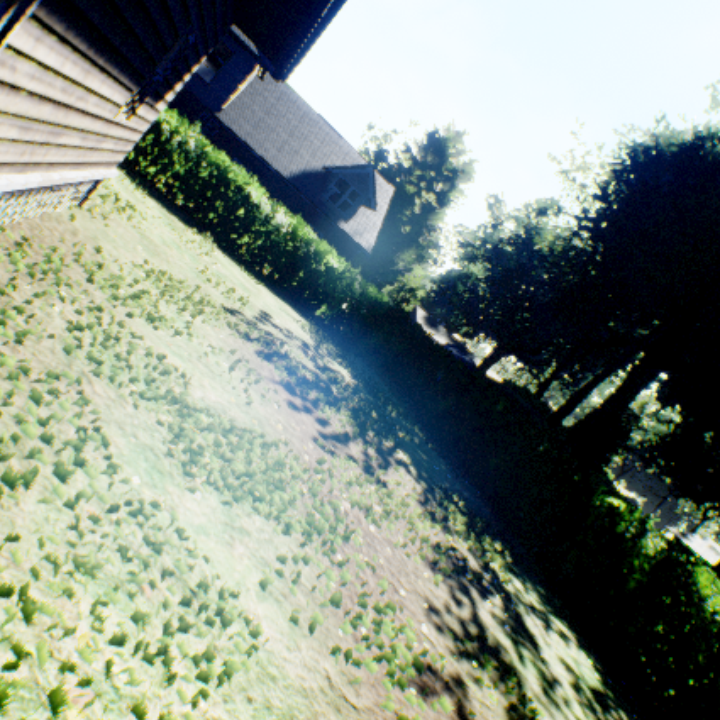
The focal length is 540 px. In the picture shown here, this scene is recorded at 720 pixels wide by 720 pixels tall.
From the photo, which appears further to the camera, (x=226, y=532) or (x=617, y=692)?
(x=617, y=692)

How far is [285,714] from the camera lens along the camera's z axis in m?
3.58

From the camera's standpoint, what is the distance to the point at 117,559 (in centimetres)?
351

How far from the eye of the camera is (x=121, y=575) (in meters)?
3.43

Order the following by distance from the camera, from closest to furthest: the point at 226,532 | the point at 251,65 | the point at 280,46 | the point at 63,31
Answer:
the point at 63,31 → the point at 226,532 → the point at 280,46 → the point at 251,65

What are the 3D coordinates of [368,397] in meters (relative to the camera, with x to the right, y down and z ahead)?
(0.18, 0.91, 14.43)

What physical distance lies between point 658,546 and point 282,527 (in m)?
9.31

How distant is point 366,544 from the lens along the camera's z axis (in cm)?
656

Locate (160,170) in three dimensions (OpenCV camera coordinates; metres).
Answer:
(-6.43, -6.11, 16.50)

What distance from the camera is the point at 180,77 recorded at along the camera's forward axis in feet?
27.8

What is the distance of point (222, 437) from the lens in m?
6.00

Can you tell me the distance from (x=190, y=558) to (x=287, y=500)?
5.92 ft

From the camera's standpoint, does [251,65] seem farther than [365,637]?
Yes

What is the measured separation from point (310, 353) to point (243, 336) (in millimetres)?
3420

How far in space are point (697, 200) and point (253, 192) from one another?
3161 centimetres

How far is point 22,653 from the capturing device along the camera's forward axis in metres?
2.56

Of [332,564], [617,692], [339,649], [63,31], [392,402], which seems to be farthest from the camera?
[392,402]

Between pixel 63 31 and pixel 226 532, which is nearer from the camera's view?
pixel 63 31

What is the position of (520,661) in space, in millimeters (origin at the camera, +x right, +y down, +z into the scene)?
(1910, 3581, 7076)

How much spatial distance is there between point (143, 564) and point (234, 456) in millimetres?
2171

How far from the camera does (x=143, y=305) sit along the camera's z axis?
742cm

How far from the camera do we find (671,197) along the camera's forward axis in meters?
34.9

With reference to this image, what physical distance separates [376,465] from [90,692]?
7.24m
